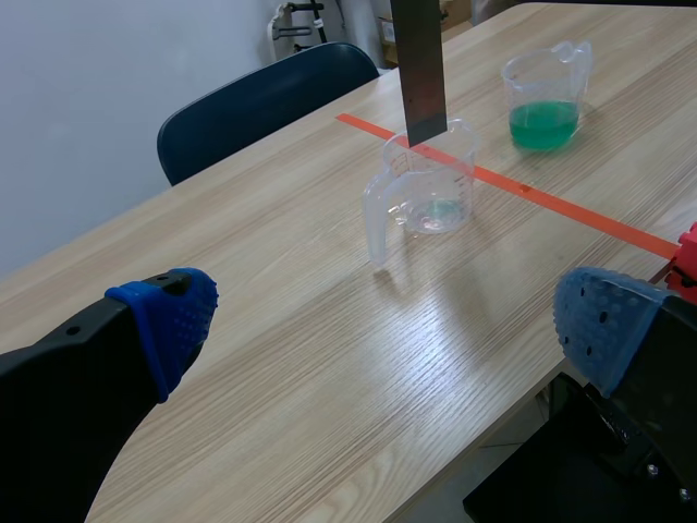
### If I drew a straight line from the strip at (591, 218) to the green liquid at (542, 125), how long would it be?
13.9cm

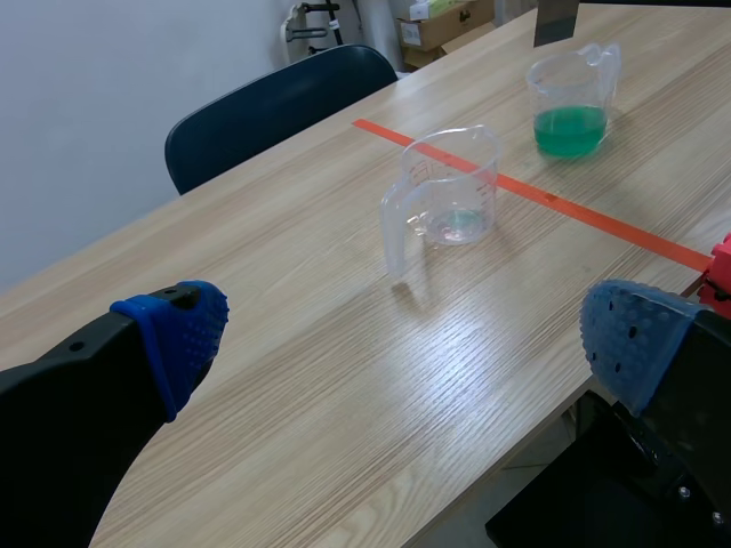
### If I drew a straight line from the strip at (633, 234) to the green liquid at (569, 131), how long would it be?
15.0cm

